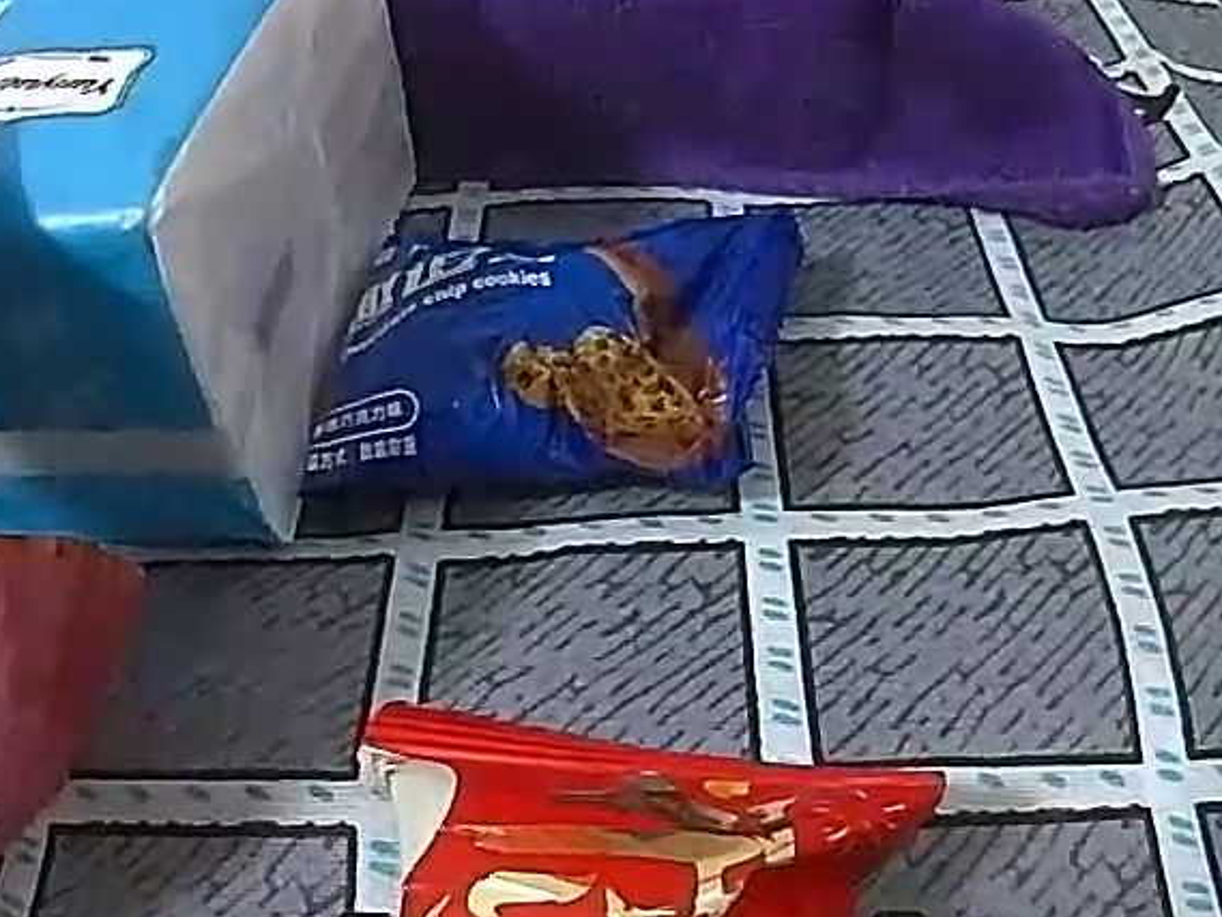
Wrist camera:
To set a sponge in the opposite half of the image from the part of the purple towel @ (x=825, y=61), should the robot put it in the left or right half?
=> left
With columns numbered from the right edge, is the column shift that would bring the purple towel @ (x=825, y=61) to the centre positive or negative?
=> positive
